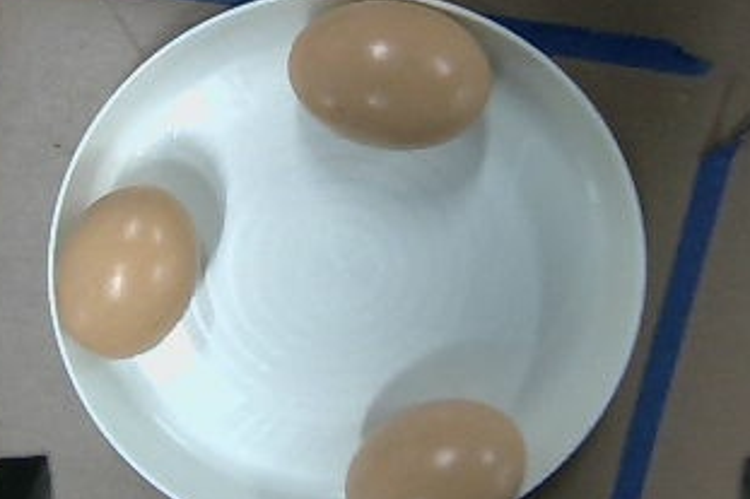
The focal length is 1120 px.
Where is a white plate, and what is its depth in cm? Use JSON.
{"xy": [377, 280], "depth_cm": 36.1}
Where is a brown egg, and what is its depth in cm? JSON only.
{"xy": [124, 285], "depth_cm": 32.2}
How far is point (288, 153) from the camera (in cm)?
35.2
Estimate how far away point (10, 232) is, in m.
0.37
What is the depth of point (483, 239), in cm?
35.5
